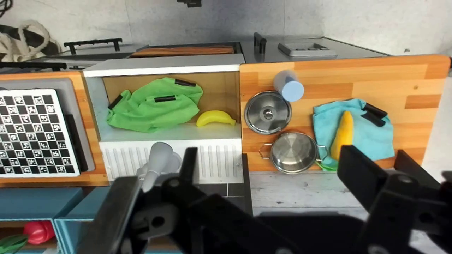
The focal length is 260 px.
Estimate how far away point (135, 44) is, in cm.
103.2
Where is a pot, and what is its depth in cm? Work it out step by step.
Pixel: (294, 153)
Edge pixels: (283, 133), (303, 170)
Apparent size = sqrt((303 - 283)^2 + (170 - 133)^2) = 42 px
Physical size: about 9.2 cm
Depth = focal length * physical size / apparent size = 260 * 9.2 / 42 = 57.0 cm
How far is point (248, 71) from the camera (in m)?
0.52
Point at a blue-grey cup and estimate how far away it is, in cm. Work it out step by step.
Pixel: (289, 88)
Edge pixels: (278, 92), (298, 80)
Apparent size = sqrt((298 - 278)^2 + (92 - 80)^2) = 23 px
Physical size: about 4.0 cm
Depth = focal length * physical size / apparent size = 260 * 4.0 / 23 = 45.2 cm
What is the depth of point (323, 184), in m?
0.54
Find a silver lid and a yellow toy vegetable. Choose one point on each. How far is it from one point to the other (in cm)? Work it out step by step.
Silver lid: pixel (259, 118), depth: about 55.2 cm
Yellow toy vegetable: pixel (344, 132), depth: about 50.9 cm
Offset in the image plane: about 16.3 cm
Depth offset = 55.2 - 50.9 = 4.3 cm
Straight-line distance = sqrt(offset in the image plane^2 + depth offset^2) = sqrt(16.3^2 + 4.3^2) = 16.9 cm
